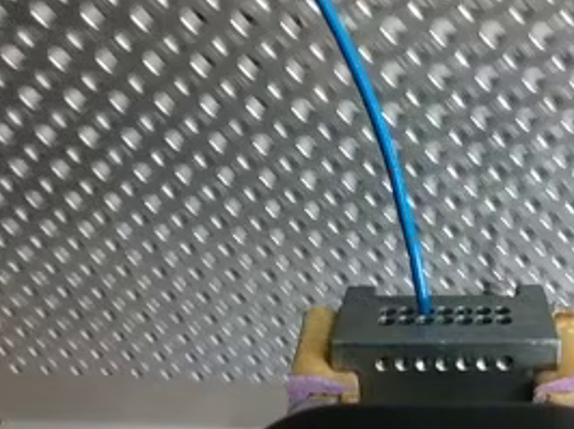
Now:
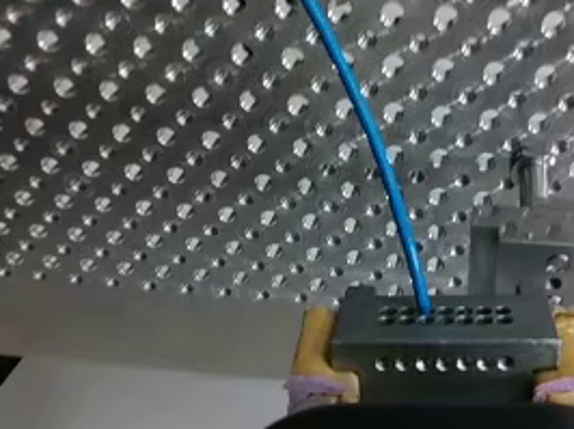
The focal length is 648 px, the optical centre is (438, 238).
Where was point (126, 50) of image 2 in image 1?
[189, 235]
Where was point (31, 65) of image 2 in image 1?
[112, 245]
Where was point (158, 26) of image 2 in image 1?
[215, 221]
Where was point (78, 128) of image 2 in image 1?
[148, 281]
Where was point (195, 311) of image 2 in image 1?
[236, 394]
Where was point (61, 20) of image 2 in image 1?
[138, 218]
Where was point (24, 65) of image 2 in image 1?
[107, 245]
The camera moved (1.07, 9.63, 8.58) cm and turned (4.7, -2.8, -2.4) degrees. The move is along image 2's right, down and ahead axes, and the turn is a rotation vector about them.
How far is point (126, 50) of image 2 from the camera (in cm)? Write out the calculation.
Match in image 1: (189, 235)
Lens distortion: small
Without the rotation = (189, 235) rotated by (-4.7, 2.8, 2.4) degrees = (223, 278)
Disparity in y = 278 - 50 = 228 px
Pixels from centre = 278 - 238 = 40 px
Depth = (focal length · move down - pixels from centre · move ahead) / disparity = (648 · 9.63 - 40 · 8.58) / 228 = (6240.24 - 343.2) / 228 = 5897.04 / 228 = 25.9 cm
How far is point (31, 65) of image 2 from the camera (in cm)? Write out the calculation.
Match in image 1: (112, 245)
Lens distortion: small
Without the rotation = (112, 245) rotated by (-4.7, 2.8, 2.4) degrees = (149, 285)
Disparity in y = 285 - 65 = 220 px
Pixels from centre = 285 - 238 = 47 px
Depth = (focal length · move down - pixels from centre · move ahead) / disparity = (648 · 9.63 - 47 · 8.58) / 220 = (6240.24 - 403.26) / 220 = 5836.98 / 220 = 26.5 cm
